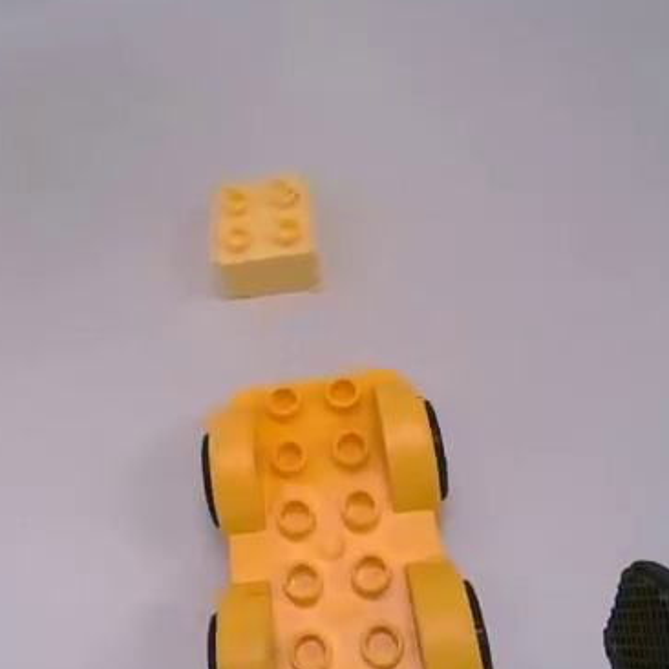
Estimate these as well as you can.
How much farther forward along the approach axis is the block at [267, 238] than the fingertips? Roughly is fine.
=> Approximately 0.15 meters
